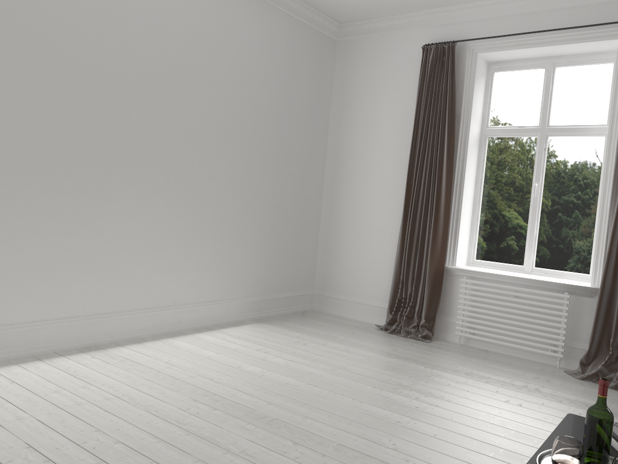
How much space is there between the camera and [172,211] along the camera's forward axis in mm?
4179

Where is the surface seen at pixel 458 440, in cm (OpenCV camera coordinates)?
(75, 104, 268)

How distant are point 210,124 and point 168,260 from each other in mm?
1161

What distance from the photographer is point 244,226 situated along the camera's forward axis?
15.9 ft

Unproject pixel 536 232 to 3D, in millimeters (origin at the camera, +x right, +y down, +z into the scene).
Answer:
(2029, 3, 4778)

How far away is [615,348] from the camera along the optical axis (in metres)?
3.97

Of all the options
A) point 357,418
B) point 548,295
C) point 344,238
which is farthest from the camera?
point 344,238

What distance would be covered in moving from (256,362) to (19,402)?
4.87 feet

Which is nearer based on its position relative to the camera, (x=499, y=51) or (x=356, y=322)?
(x=499, y=51)

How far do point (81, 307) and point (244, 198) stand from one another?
1725 millimetres

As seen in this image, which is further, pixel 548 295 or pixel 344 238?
pixel 344 238

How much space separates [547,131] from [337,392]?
3070 mm

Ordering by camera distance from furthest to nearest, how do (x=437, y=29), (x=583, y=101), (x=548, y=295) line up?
(x=437, y=29), (x=583, y=101), (x=548, y=295)

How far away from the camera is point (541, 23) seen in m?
4.47

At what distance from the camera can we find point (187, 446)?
235cm

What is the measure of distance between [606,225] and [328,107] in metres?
2.90

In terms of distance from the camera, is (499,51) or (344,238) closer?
(499,51)

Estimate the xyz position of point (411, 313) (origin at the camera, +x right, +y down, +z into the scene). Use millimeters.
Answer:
(949, 753, 4963)

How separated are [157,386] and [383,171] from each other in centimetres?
315

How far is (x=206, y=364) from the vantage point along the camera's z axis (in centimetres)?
353

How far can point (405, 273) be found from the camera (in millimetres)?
5012

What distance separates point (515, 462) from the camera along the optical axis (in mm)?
2481

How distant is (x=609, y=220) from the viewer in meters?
4.08
